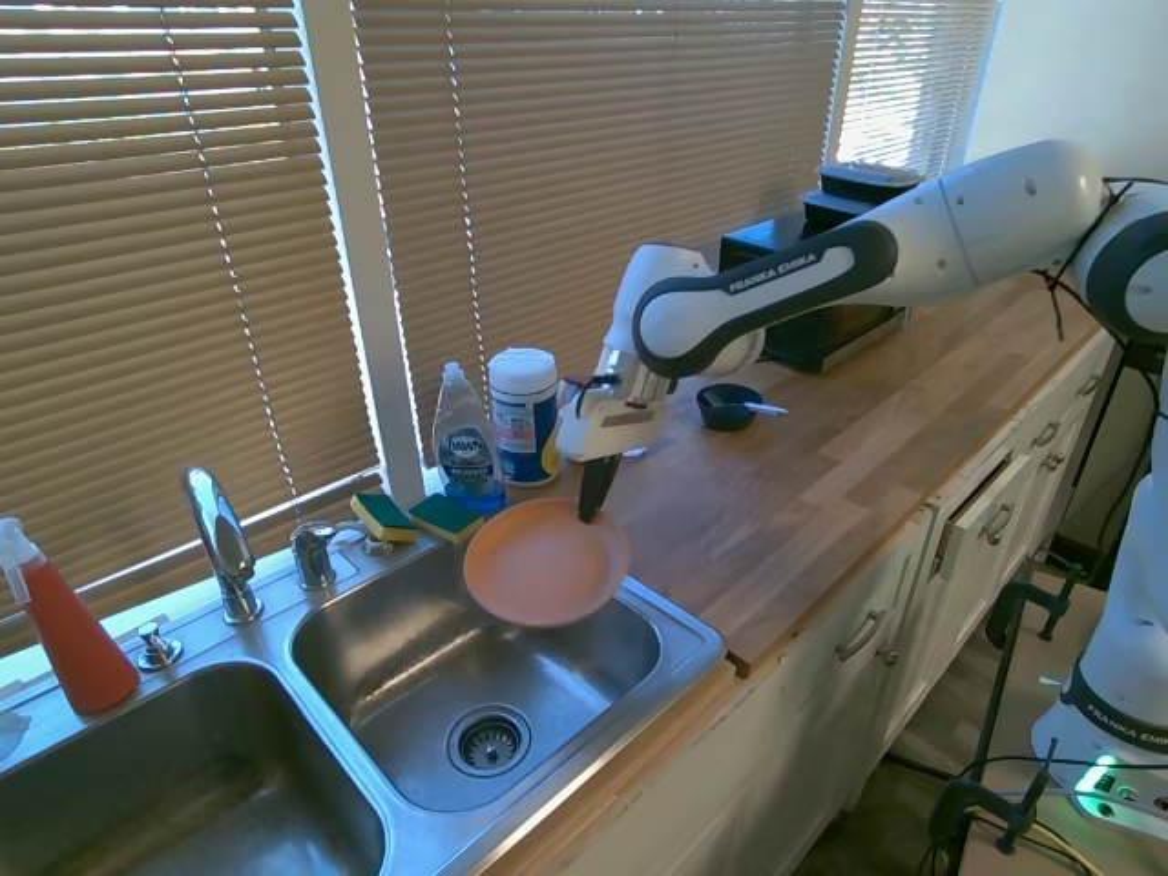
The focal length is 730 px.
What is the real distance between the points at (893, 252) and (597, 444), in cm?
36.6
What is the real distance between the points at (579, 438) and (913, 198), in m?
0.403
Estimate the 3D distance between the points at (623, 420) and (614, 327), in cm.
11.2
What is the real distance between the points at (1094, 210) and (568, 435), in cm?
52.5
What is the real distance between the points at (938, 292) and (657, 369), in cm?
26.9
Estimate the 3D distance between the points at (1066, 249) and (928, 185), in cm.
13.1
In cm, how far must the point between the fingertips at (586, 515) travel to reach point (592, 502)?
2.7
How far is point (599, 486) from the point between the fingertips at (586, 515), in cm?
5.1
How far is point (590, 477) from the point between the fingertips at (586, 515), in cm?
5.8
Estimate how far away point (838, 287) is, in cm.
65.7
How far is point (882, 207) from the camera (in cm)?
67.2
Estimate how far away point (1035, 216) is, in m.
0.615
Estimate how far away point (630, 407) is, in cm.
86.6
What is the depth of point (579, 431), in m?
0.814
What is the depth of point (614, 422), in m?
0.863
